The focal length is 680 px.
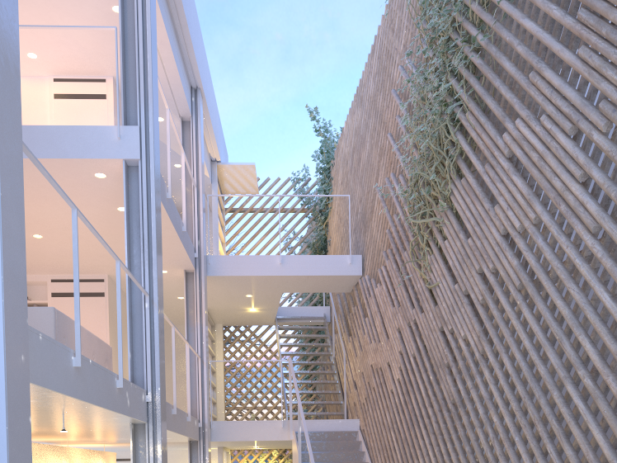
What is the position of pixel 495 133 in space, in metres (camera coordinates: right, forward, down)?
(0.76, 3.08, -0.37)

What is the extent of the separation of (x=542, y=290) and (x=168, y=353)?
17.0ft

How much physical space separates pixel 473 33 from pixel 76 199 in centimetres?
231

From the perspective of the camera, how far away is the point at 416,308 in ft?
13.1

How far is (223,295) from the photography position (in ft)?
20.7

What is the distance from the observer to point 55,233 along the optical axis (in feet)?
15.8

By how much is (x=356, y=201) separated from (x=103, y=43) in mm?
2236

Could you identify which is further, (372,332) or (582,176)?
(372,332)

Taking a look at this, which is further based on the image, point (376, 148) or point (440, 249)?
point (376, 148)

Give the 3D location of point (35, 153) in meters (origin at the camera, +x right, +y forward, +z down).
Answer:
(-1.36, 3.83, -0.35)

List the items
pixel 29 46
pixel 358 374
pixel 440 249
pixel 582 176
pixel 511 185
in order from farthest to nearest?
1. pixel 358 374
2. pixel 29 46
3. pixel 440 249
4. pixel 511 185
5. pixel 582 176

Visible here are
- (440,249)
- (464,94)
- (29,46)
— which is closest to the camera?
(464,94)

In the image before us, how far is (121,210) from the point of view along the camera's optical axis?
4454 mm

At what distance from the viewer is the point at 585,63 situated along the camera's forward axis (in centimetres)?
240

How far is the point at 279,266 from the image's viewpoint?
5.78m

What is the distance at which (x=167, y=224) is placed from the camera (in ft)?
15.3

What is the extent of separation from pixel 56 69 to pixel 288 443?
322 centimetres

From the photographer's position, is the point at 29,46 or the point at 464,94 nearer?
the point at 464,94

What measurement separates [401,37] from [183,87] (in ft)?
5.28

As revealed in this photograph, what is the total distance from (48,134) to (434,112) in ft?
6.29

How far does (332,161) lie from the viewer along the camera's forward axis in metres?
7.71

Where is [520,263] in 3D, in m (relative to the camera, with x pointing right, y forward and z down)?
(0.81, 2.71, 0.12)

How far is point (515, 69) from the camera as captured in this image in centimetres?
294
